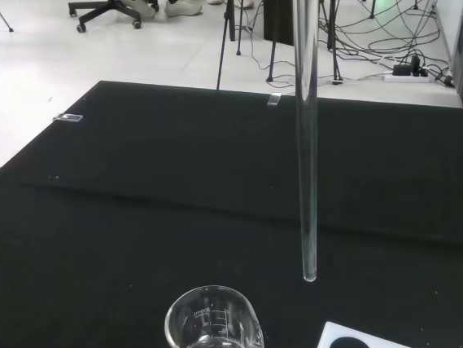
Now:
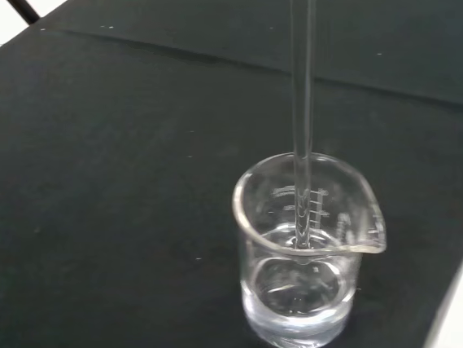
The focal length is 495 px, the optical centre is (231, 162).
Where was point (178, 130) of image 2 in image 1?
[120, 265]
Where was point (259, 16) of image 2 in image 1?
[179, 160]
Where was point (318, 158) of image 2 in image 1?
[219, 288]
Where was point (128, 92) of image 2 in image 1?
[76, 235]
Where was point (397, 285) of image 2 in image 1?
out of view
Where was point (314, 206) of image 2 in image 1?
[223, 321]
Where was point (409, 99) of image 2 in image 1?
[293, 222]
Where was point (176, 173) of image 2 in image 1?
[121, 301]
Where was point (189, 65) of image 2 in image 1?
[125, 207]
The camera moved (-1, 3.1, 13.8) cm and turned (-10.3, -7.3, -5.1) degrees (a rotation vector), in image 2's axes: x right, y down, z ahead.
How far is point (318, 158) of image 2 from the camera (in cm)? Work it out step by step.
Same point in image 1: (219, 288)
Lens distortion: small
Without the rotation = (219, 288) rotated by (10.3, 7.3, 5.1) degrees = (275, 198)
Disparity in x = 275 - 318 = -43 px
Pixels from centre = 275 - 231 = 44 px
Depth = (focal length · move right - pixels from centre · move ahead) / disparity = (495 · (-1) - 44 · 13.8) / (-43) = (-495 - 607.2) / (-43) = -1102.2 / (-43) = 25.6 cm
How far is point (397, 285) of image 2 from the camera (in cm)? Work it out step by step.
Same point in image 1: out of view, so can't triangulate
Estimated depth ≈ 30.8 cm
